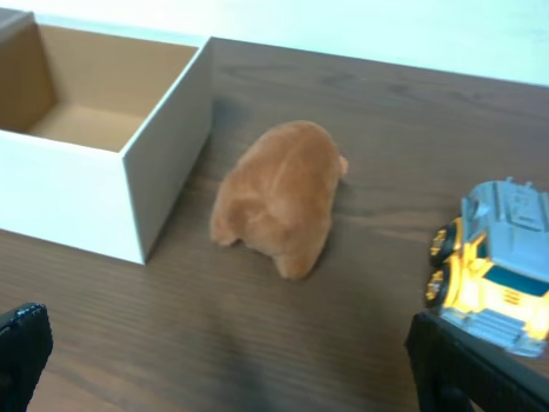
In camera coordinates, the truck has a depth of 225 millimetres.
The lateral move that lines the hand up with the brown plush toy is 30 millimetres right.
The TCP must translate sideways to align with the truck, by 161 millimetres right.
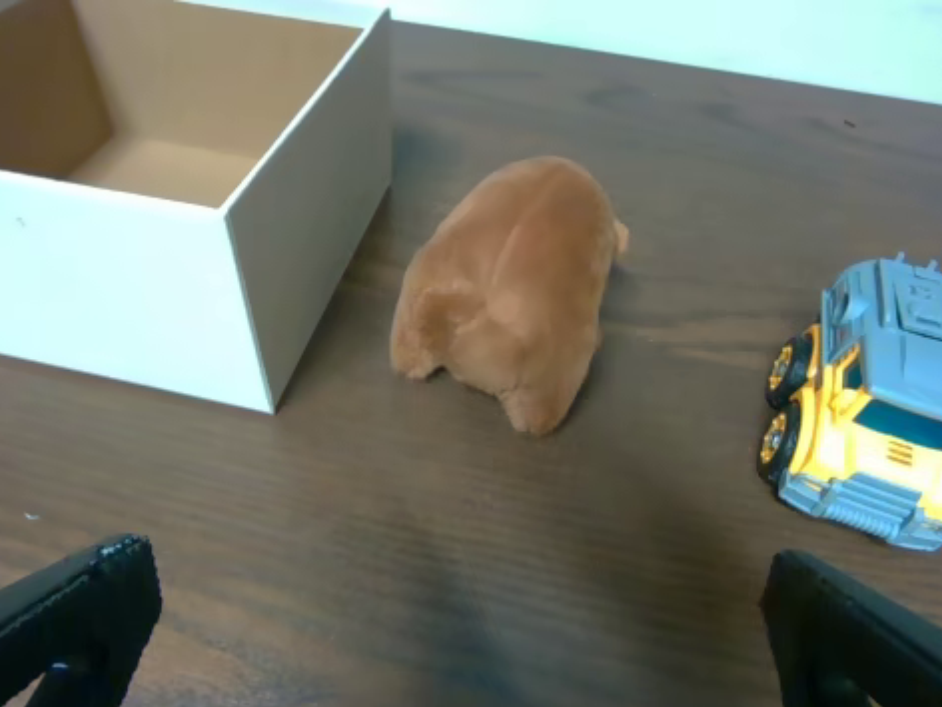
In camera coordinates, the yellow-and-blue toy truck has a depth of 220 millimetres.
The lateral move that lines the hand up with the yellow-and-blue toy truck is 143 millimetres right.
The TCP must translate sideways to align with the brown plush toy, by 18 millimetres right.
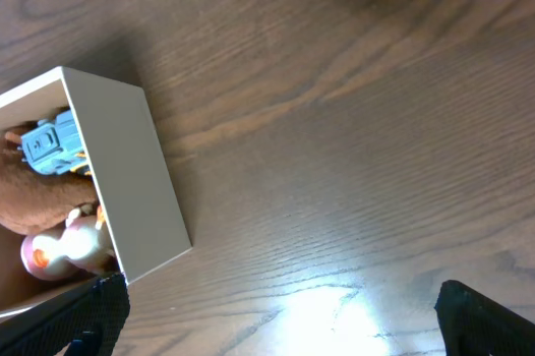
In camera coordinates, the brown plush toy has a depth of 317 millimetres.
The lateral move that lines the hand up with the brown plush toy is 244 millimetres left.
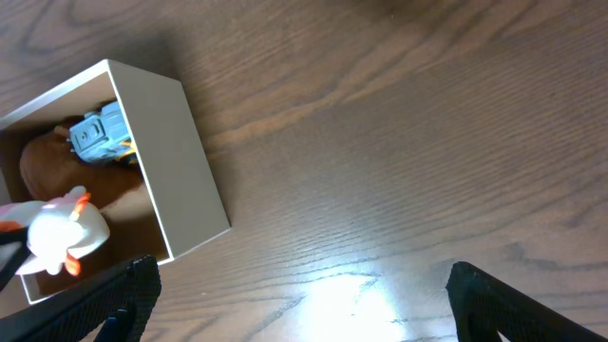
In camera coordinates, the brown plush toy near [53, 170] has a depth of 319 millimetres.
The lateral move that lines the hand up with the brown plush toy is 260 millimetres left.
